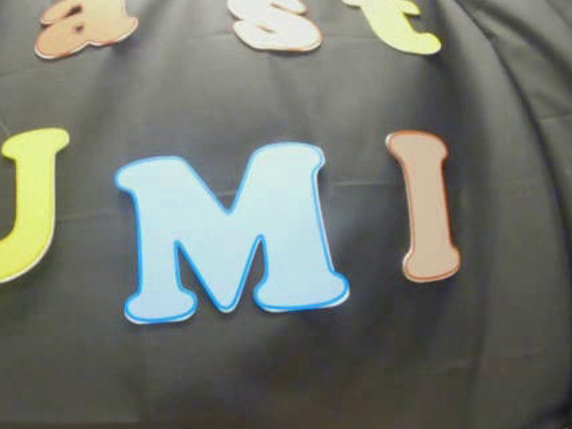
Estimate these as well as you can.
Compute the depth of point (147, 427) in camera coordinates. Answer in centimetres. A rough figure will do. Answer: Estimated at 63 cm.
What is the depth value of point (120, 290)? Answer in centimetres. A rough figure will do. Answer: Around 69 cm.
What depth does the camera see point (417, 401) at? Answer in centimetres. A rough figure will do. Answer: Roughly 80 cm from the viewpoint.
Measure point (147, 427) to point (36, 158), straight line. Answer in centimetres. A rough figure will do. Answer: About 64 cm, straight-line.
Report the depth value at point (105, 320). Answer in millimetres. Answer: That's 664 mm.
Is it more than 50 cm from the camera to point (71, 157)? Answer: Yes.
